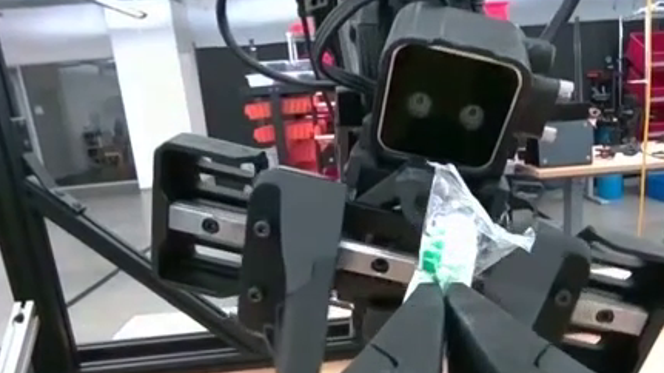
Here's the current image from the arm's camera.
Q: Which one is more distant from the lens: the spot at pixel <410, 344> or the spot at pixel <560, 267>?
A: spot at pixel <560, 267>
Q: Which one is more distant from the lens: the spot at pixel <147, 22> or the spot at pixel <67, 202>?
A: spot at pixel <147, 22>
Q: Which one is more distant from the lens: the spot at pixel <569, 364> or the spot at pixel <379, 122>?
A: spot at pixel <379, 122>
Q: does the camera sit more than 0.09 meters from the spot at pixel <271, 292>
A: yep
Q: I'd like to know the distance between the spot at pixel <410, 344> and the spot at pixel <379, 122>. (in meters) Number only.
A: 0.120
